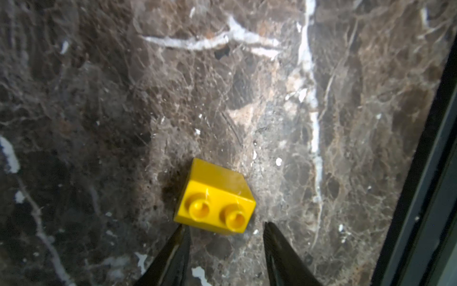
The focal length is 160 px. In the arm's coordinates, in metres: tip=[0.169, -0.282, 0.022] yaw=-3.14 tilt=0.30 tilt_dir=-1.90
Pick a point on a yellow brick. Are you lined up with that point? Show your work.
Yellow brick: at (216, 204)
Where the gripper would land: (223, 218)
Offset right in the picture ≈ -0.005 m
Offset up in the picture ≈ 0.027 m
Picture right, in the arm's axes = (cos(yaw), sin(yaw)) = (cos(-3.14), sin(-3.14)) = (-1.000, -0.002)
Picture up, in the arm's axes = (-sin(yaw), cos(yaw)) = (0.002, -1.000)
Move = offset right · picture right + offset up · picture up = -0.005 · (-1.000, -0.002) + 0.027 · (0.002, -1.000) = (0.005, -0.027) m
Goal = tip + move = (0.169, -0.282) + (0.005, -0.027) = (0.174, -0.309) m
Distance to move = √(0.005² + (-0.027)²) = 0.027 m
Lined up (within 0.02 m)? 0.027 ≥ 0.02, so no
